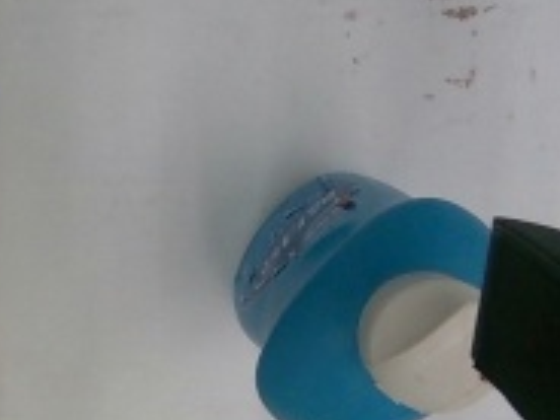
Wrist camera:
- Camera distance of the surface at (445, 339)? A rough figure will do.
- About 171 millimeters.
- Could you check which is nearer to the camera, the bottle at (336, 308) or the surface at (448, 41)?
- The bottle at (336, 308), by the look of it.
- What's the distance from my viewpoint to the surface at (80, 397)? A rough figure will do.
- It's roughly 345 millimeters from the lens.
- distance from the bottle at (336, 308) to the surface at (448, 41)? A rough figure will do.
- I'd say 206 millimeters.
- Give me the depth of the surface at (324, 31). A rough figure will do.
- The camera is 346 millimeters from the surface at (324, 31).
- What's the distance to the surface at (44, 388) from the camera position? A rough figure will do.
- The surface at (44, 388) sits about 342 millimeters away.
